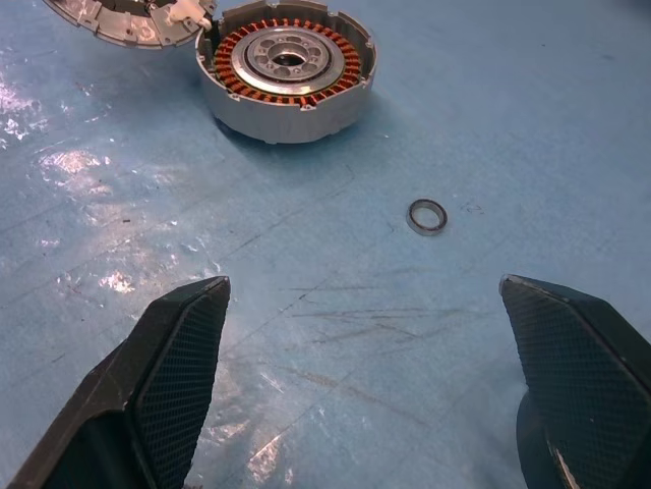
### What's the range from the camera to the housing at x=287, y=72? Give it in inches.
Approx. 8.1 in

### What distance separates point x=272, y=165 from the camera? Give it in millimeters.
Approx. 204 mm

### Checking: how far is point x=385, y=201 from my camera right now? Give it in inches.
Approx. 7.8 in

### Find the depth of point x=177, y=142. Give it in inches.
Approx. 8.1 in

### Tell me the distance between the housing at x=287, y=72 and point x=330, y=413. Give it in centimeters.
Approx. 16.3 cm

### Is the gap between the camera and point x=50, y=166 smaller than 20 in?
Yes

